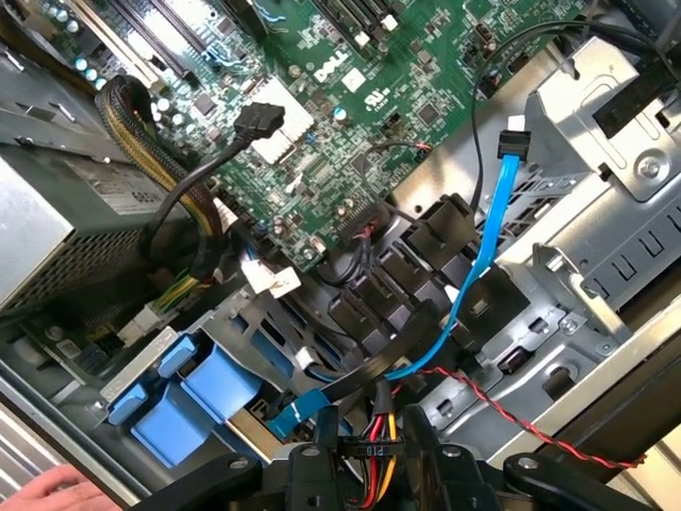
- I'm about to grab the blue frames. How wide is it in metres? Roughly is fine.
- 0.04 meters
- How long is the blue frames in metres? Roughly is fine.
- 0.05 meters
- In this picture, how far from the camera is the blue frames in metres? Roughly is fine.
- 0.18 meters
